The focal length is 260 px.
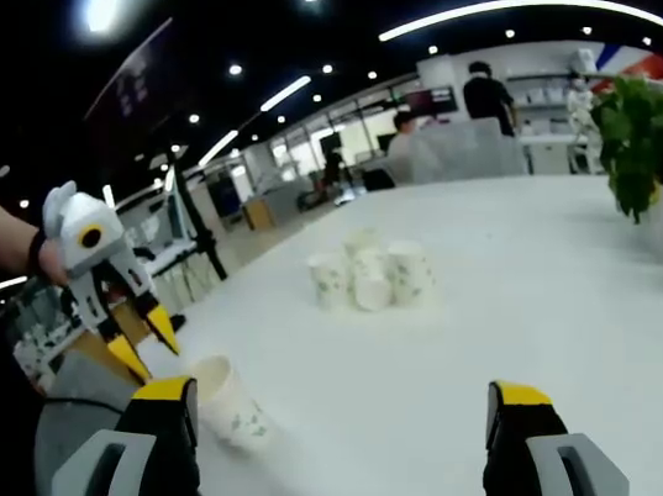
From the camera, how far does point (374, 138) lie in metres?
5.127

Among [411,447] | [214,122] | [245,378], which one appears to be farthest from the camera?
[214,122]

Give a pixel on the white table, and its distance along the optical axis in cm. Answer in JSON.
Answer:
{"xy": [524, 301], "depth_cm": 26.7}

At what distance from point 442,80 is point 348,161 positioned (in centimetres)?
262.6

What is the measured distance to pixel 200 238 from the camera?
844 millimetres

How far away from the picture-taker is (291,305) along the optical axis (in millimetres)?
480

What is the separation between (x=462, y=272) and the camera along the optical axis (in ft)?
1.268

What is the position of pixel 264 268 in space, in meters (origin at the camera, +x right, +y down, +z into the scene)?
(-0.195, 0.058, 0.748)

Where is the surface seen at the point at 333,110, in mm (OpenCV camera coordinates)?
(35, -3045, 5220)

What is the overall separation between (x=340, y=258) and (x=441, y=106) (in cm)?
300.5

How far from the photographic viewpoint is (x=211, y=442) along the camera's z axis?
218 mm

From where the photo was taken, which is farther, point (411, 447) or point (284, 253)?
point (284, 253)

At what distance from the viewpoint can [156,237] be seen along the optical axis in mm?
4577

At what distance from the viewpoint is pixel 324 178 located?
5171 mm

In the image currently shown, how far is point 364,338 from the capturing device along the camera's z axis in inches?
12.82

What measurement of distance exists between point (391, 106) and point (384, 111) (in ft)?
0.680

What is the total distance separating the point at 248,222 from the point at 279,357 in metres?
5.152

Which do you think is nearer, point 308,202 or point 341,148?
point 341,148
